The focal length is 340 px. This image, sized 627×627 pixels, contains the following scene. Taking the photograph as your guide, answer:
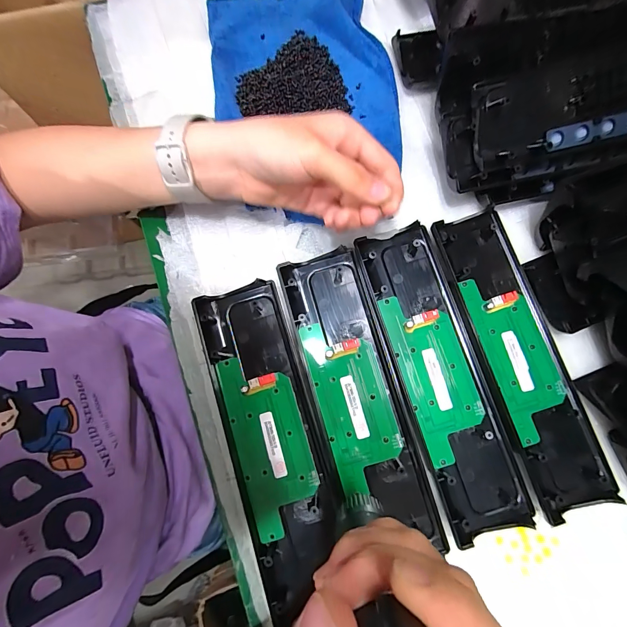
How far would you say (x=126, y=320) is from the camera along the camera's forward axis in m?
0.42

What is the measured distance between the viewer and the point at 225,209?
31.3 cm

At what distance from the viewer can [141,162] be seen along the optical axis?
0.25 m

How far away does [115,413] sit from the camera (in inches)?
10.44

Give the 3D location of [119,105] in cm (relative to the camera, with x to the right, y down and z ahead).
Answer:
(-18.9, -20.3, 33.6)

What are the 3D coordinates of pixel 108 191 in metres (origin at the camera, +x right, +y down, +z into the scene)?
(-0.162, -0.096, 0.272)

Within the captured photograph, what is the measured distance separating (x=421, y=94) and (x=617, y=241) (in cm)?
21.7

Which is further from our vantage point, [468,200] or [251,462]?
[468,200]

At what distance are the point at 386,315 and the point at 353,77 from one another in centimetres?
23.6

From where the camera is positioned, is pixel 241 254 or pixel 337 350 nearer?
pixel 337 350

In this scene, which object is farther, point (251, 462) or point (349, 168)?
point (251, 462)

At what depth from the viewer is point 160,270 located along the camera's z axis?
1.015ft

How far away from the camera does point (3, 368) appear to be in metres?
0.20

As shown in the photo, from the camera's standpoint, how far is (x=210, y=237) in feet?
1.02

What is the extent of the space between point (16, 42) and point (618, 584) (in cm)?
77.8

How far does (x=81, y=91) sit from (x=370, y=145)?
441mm

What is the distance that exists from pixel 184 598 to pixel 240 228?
1.08 metres

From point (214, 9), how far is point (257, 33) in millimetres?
52

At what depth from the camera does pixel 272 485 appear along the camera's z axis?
26.0cm

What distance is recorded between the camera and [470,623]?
9.1cm

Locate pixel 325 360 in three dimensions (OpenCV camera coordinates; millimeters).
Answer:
(9, 38, 278)
